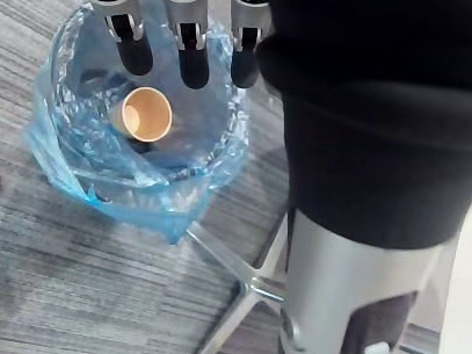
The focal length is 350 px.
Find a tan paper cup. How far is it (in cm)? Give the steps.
Location: (145, 114)
Edges: (145, 87), (145, 142)
Apparent span = 142 − 87 = 55 px
True span ≈ 8.5 cm
Distance from the camera = focal length × true span / apparent span = 350 × 8.5 / 55 = 54.1 cm
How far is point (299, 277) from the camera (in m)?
0.076
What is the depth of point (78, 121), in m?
0.350
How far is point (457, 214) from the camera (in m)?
0.066
